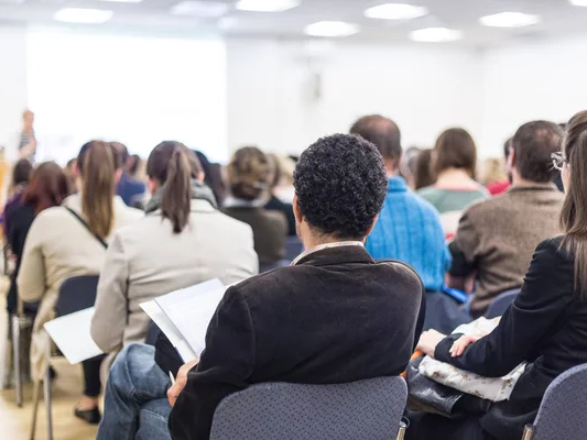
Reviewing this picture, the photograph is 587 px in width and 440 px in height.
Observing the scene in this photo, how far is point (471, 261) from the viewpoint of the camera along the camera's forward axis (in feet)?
9.68

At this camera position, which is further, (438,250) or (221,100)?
(221,100)

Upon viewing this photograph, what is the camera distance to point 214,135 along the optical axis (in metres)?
12.1

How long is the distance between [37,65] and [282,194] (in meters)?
6.17

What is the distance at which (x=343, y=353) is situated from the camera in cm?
158

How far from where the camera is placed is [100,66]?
11.2 metres

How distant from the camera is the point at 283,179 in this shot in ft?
21.7

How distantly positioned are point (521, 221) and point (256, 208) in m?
1.93

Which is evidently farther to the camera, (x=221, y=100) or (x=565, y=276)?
(x=221, y=100)

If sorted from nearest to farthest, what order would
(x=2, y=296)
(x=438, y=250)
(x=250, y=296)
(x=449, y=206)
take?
(x=250, y=296) < (x=438, y=250) < (x=449, y=206) < (x=2, y=296)

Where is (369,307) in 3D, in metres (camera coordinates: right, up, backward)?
(0.15, -0.18, -1.61)

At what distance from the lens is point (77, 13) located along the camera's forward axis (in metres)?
10.1

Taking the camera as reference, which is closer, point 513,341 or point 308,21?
point 513,341

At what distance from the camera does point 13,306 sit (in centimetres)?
433

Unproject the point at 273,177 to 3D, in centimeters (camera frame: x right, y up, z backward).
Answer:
(-13, 29, -539)

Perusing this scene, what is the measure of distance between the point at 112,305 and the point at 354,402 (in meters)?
1.37

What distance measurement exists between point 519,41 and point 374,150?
12134 millimetres

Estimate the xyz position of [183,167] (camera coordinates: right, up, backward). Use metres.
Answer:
(-0.38, 0.18, -2.76)

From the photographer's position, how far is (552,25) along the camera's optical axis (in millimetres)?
11280

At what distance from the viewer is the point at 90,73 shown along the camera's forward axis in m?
11.1

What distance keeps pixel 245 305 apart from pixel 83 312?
170cm

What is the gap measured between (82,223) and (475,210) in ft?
5.90

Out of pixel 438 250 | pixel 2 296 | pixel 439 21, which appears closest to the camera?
pixel 438 250
